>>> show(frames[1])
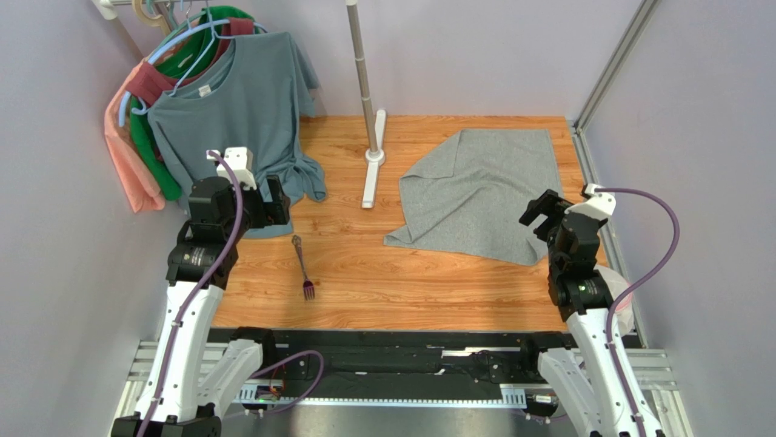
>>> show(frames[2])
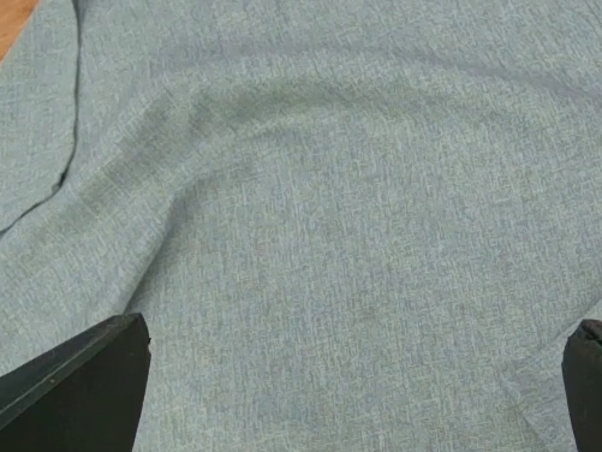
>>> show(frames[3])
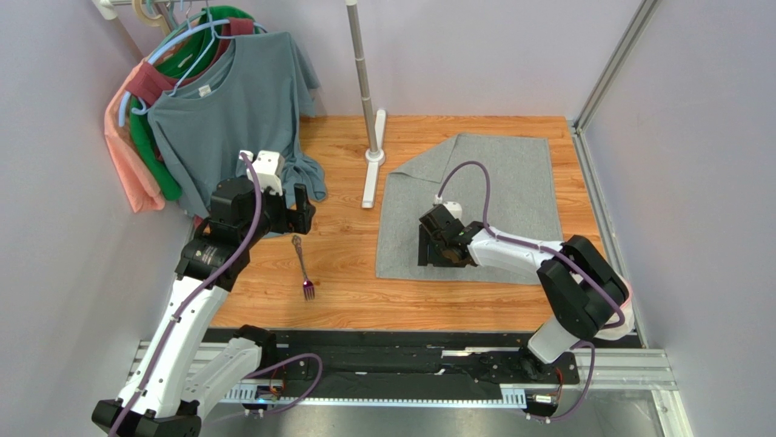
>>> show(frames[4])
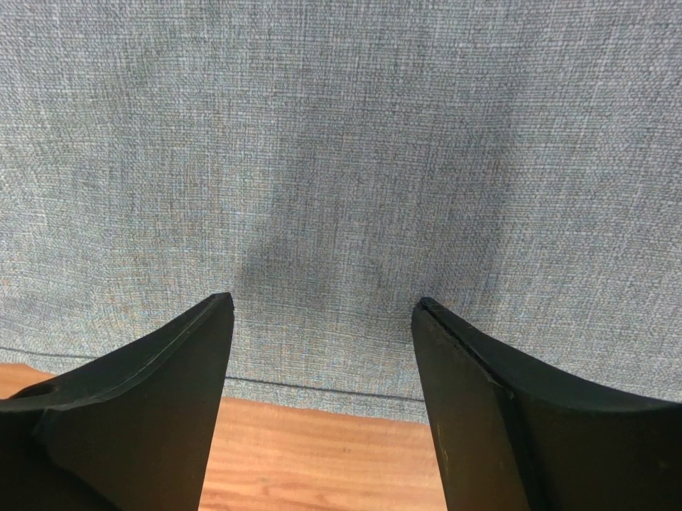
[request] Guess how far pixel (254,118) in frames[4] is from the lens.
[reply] 5.3 inches
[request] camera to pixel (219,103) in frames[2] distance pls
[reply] 17.9 inches
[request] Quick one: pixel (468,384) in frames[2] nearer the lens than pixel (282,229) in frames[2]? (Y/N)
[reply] Y
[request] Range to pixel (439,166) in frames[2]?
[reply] 15.3 inches
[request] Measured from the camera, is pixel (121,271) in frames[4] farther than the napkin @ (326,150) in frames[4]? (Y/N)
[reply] Y
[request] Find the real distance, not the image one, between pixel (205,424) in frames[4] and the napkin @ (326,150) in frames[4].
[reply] 3.3 inches
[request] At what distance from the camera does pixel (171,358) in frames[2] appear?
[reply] 15.7 inches
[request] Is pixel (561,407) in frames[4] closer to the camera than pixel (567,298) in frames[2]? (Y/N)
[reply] Y
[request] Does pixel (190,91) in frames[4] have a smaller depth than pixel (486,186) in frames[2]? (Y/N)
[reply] Y
